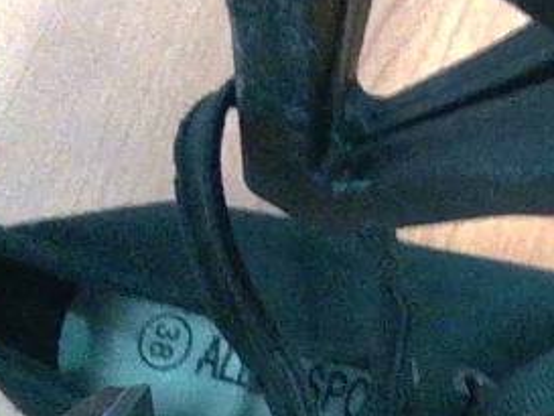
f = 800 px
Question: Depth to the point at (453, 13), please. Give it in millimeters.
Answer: 211 mm

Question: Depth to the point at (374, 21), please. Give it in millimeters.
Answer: 218 mm

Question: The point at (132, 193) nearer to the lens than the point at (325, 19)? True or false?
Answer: false

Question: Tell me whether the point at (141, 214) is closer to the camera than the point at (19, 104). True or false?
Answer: true

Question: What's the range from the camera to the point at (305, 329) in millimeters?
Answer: 155 mm

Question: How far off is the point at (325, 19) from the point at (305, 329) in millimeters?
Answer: 90 mm

